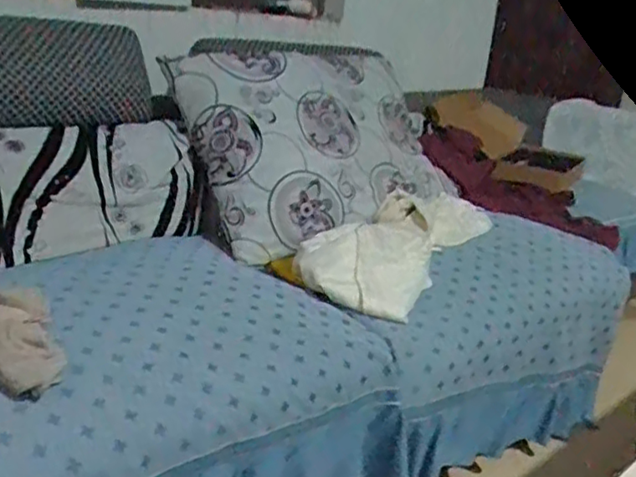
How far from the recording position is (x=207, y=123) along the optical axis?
148.6cm

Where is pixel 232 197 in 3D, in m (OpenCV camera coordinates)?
(-0.192, -0.091, 1.424)

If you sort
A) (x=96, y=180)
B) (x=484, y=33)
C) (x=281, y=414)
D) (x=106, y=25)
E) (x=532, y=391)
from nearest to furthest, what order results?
(x=281, y=414), (x=106, y=25), (x=96, y=180), (x=532, y=391), (x=484, y=33)

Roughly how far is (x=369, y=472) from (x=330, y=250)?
17.45 inches

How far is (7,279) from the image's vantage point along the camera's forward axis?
3.720 ft

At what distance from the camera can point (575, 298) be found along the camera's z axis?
1.519 metres

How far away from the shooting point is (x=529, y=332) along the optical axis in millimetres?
1410

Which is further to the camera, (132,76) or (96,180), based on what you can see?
(132,76)

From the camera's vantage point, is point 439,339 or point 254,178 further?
point 254,178

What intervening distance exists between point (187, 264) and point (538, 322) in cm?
78.4

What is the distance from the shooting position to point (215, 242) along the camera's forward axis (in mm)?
1454

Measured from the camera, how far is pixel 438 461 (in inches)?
49.88

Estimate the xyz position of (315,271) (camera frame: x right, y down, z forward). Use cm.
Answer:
(-0.4, 6.8, 130.2)

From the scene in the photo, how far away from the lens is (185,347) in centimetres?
101.5

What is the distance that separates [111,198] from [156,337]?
1.469ft

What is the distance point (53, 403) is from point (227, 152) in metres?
0.759

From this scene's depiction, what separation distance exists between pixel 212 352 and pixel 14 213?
1.490 ft

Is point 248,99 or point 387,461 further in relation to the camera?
point 248,99

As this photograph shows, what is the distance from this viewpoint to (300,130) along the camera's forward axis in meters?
1.539

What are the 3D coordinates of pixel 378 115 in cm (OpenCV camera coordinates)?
(16.8, -34.3, 176.8)

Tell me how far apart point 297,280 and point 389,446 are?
0.371 m

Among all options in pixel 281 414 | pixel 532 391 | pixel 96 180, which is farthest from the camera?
pixel 532 391

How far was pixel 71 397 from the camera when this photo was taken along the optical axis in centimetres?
85.8
